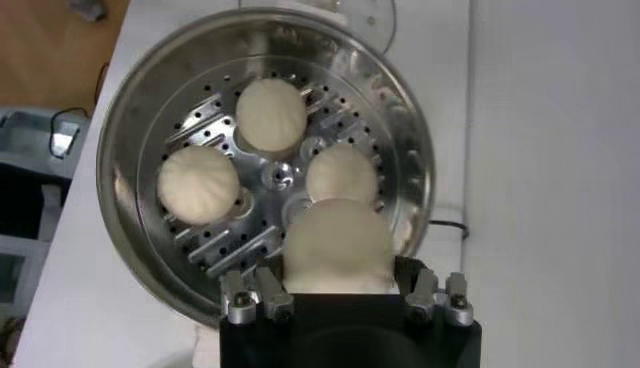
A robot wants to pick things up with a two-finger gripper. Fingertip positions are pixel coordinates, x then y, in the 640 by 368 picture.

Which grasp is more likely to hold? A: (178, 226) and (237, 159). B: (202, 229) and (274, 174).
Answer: A

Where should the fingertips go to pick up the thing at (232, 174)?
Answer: [[179, 226], [220, 147]]

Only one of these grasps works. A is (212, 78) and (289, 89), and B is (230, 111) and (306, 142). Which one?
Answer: B

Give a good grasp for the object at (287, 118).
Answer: [[229, 116], [313, 122]]

